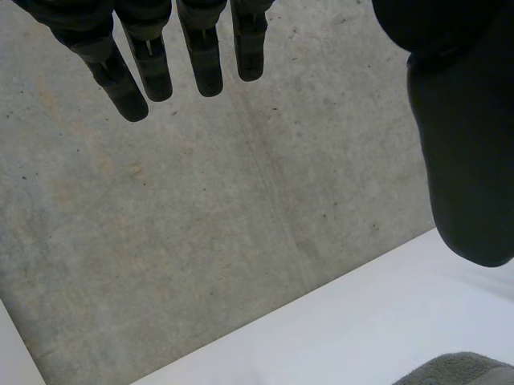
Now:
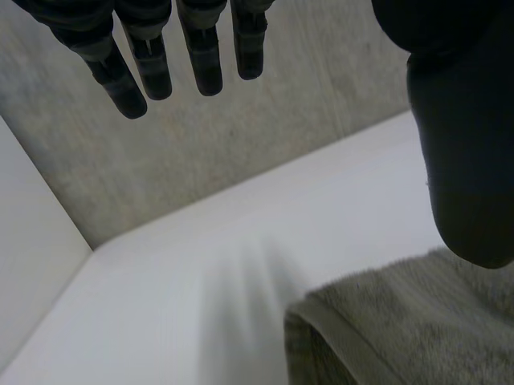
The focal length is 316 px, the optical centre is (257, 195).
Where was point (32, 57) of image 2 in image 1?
[37, 237]
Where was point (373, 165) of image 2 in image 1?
[337, 334]
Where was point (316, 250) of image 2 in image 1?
out of view
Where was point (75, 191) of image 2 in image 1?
[57, 357]
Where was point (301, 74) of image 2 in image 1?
[272, 241]
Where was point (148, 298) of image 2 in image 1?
out of view
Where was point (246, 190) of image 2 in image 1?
[225, 349]
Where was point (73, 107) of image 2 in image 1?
[68, 278]
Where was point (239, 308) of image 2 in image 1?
out of view
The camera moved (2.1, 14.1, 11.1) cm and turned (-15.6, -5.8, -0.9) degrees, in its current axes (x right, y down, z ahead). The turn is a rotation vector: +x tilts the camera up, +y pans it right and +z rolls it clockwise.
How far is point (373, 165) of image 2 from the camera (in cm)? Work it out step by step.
In image 1: (337, 334)
Lens distortion: small
Without the rotation = (337, 334) rotated by (15.6, 5.8, 0.9) degrees = (363, 244)
Parallax in y = 244 - 165 = 79 px
Pixels from centre = 244 - 195 = 49 px
Depth = (focal length · move down - pixels from centre · move ahead) / parallax = (316 · 14.1 - 49 · 11.1) / 79 = (4455.6 - 543.9) / 79 = 3911.7 / 79 = 49.5 cm
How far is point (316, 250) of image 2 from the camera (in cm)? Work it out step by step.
In image 1: out of view, so can't triangulate
Depth by eye ≈ 35.9 cm
